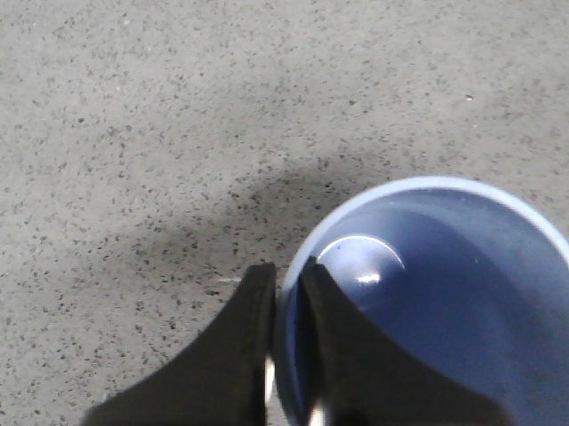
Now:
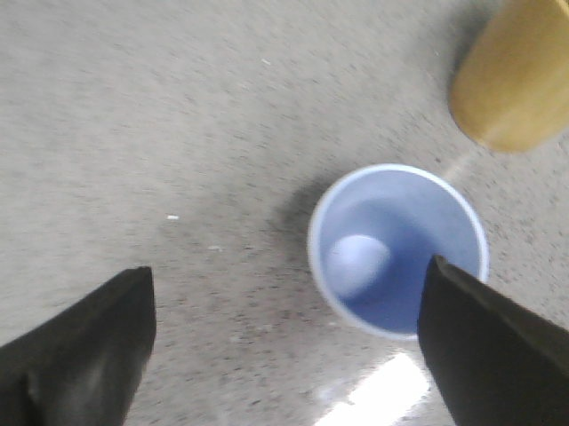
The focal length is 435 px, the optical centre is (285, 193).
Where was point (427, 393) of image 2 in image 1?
out of view
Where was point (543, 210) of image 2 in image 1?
out of view
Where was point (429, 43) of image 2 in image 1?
out of view
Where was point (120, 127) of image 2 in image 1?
out of view
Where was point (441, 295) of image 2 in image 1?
on the gripper
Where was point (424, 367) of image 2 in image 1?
out of view
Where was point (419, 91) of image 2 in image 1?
out of view
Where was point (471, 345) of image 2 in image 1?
on the gripper
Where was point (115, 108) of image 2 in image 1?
out of view
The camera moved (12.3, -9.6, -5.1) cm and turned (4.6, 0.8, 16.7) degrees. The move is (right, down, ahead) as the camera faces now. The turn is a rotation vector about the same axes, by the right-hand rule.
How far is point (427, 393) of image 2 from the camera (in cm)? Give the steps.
In image 1: out of view, so can't triangulate
Depth by eye ~ 27.2 cm
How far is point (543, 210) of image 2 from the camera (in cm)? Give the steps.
In image 1: out of view, so can't triangulate
Depth by eye ~ 30.2 cm
